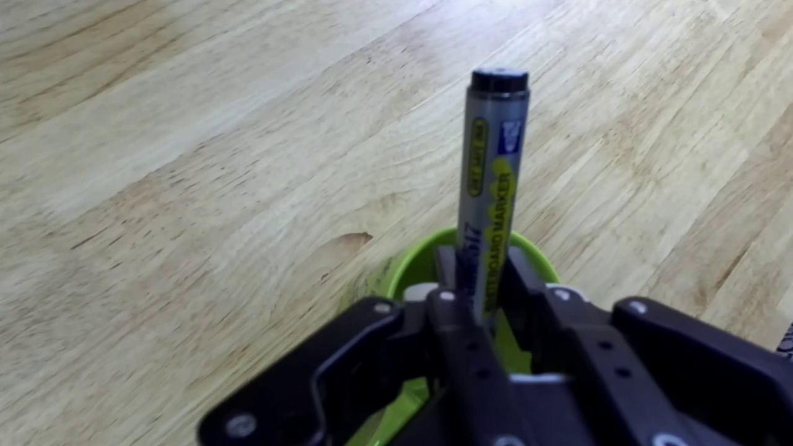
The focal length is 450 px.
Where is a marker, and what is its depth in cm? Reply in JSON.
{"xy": [497, 98], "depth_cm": 12.7}
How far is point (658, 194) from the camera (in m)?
0.357
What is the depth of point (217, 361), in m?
0.235
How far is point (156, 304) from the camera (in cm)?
23.2
